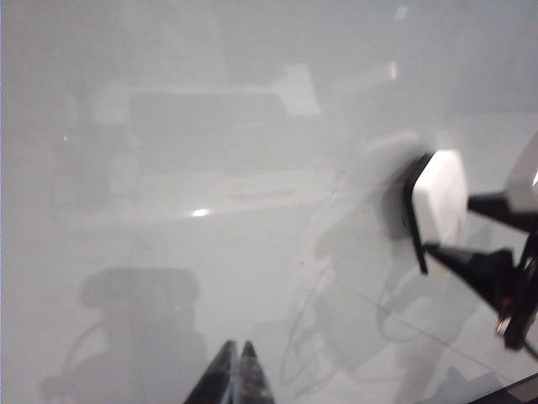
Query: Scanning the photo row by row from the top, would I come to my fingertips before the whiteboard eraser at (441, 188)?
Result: No
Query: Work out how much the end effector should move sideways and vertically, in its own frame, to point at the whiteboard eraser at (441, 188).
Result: 14.8 centimetres to the right; 6.8 centimetres down
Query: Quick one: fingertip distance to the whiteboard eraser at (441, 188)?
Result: Roughly 28.0 centimetres
